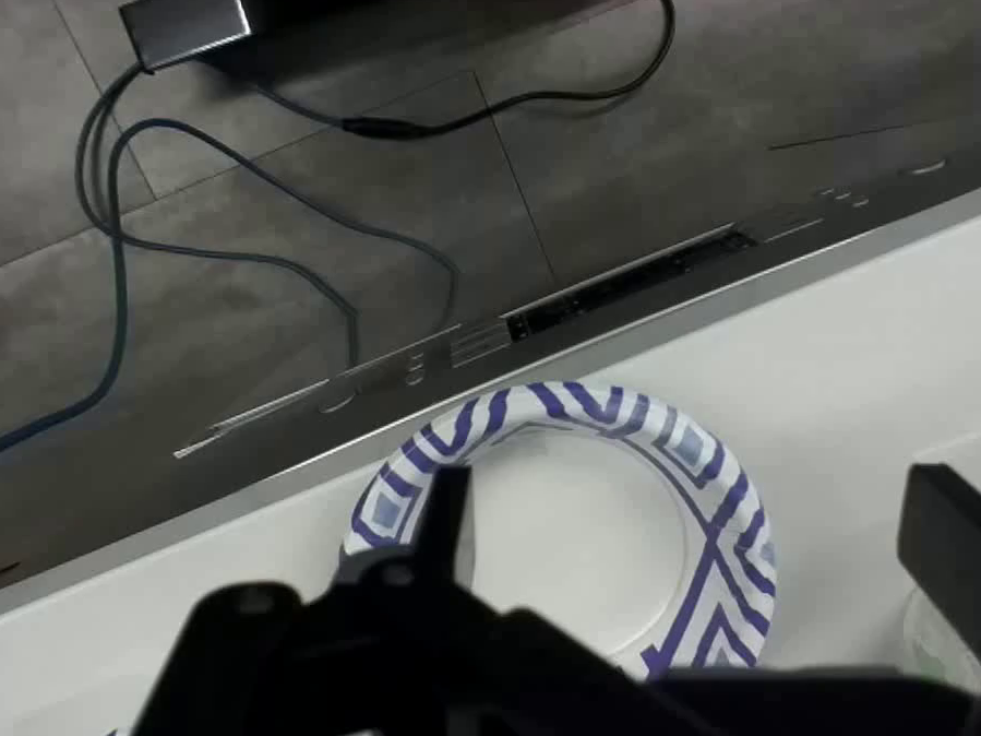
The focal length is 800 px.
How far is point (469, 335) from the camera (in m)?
0.391
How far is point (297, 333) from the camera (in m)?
1.117
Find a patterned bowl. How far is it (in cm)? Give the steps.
Location: (704, 628)
Opposite edges: (413, 438), (775, 593)
Apparent span = sqrt((775 - 413)**2 + (593 - 438)**2) = 394 px
Real span ~ 13.7 cm
Depth = focal length * real span / apparent span = 800 * 13.7 / 394 = 27.8 cm
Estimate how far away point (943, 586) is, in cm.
14.4
